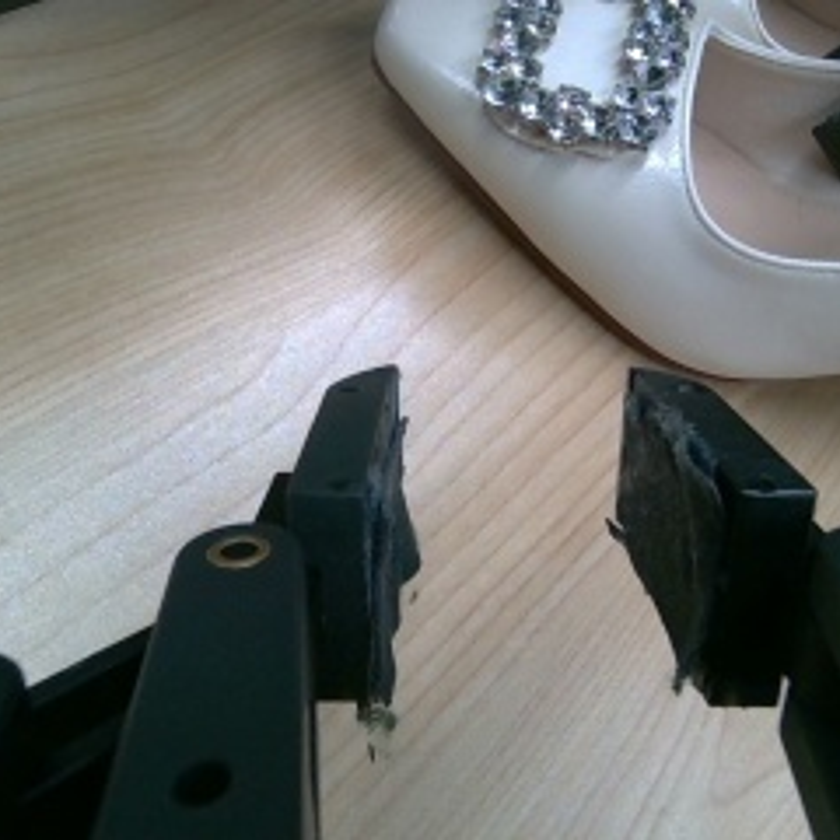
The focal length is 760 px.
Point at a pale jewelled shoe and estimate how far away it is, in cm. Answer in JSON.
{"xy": [775, 271], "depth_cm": 16.1}
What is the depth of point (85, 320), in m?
0.147
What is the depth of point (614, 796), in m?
0.149
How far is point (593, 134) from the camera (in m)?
0.154
